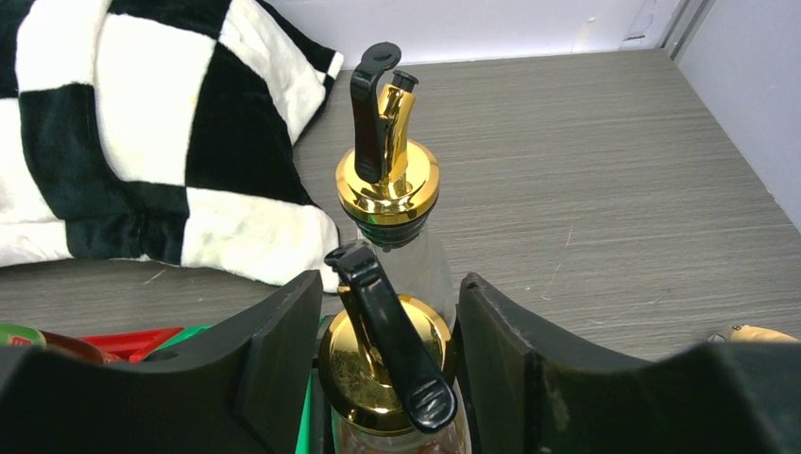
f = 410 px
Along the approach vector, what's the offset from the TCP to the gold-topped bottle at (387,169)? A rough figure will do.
1 centimeter
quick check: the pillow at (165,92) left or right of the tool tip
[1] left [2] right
[1]
